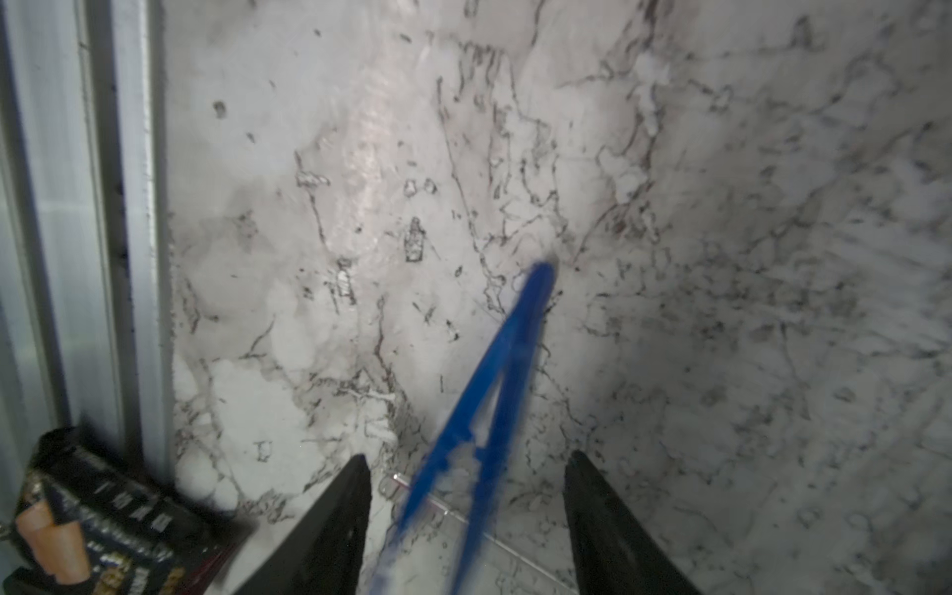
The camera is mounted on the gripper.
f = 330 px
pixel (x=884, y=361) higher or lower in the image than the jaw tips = Higher.
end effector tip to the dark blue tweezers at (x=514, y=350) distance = 37 mm.
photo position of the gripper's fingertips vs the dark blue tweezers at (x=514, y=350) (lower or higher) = Lower.
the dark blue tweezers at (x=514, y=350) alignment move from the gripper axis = 16 mm to the right, 30 mm up.
